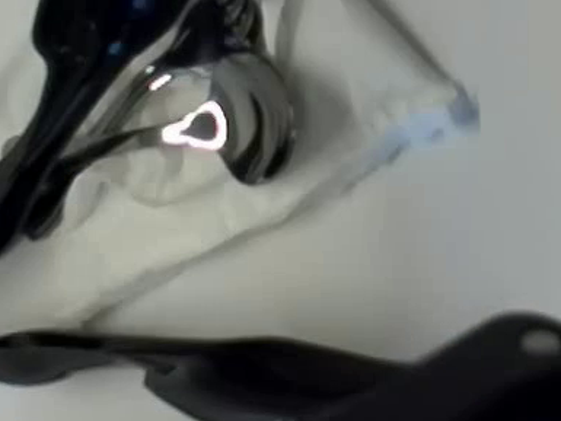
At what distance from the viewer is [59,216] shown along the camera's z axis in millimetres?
390

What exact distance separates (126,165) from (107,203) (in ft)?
0.074

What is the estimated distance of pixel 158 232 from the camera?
0.354 metres

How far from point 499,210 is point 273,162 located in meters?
0.071

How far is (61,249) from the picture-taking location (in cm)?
39.4

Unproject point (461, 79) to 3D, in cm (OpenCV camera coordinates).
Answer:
(4.3, -3.2, 25.5)

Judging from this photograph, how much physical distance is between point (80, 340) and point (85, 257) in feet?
0.100

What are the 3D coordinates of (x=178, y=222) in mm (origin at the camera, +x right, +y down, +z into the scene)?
(-30, 3, 345)

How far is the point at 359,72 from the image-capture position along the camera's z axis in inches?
10.76

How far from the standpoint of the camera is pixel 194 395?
0.962 feet

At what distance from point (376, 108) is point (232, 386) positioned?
0.267 feet

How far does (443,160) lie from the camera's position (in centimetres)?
26.3

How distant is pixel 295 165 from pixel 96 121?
7.6cm

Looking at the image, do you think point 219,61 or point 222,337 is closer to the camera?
point 219,61

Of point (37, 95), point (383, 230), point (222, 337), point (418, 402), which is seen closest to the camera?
point (418, 402)

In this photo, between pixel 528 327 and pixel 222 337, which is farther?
pixel 222 337

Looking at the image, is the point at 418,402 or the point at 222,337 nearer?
the point at 418,402

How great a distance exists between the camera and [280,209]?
30.9 centimetres

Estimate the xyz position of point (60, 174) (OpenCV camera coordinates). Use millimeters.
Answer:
(-70, -12, 372)

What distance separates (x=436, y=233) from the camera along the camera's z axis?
0.269m

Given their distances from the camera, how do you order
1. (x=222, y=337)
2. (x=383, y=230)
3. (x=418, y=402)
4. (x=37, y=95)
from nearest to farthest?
(x=418, y=402) → (x=383, y=230) → (x=222, y=337) → (x=37, y=95)

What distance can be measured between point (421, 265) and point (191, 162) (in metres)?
0.086

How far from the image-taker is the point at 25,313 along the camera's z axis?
1.381ft
